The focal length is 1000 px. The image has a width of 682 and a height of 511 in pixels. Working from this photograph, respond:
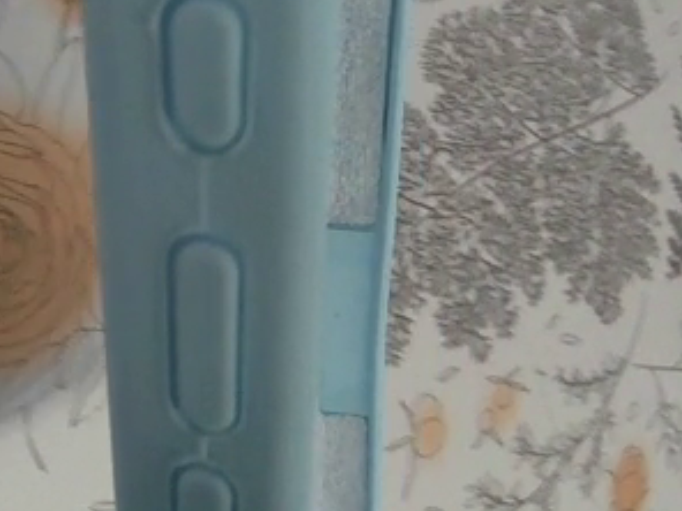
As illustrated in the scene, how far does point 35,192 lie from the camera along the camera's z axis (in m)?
0.171

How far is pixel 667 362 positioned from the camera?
326mm

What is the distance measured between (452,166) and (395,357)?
50 mm

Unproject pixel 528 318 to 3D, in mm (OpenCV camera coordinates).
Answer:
(48, 16, 275)

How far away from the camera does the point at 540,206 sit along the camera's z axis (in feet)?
0.915

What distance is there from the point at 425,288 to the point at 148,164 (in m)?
0.201

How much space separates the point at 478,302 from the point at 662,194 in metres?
0.096

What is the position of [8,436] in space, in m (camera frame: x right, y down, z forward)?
(-0.058, 0.031, 0.167)

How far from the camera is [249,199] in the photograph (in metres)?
0.048

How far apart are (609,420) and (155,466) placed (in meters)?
0.263

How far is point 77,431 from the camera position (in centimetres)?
17.7

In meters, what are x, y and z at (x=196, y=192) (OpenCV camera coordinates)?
(-0.007, -0.003, 0.048)

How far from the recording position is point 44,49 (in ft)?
0.564

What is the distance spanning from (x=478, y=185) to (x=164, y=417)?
0.698 ft

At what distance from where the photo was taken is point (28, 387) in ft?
0.558

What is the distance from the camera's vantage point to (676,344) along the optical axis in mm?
329

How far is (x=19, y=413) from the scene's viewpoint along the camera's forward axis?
6.63 inches

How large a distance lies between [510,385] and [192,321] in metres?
0.226
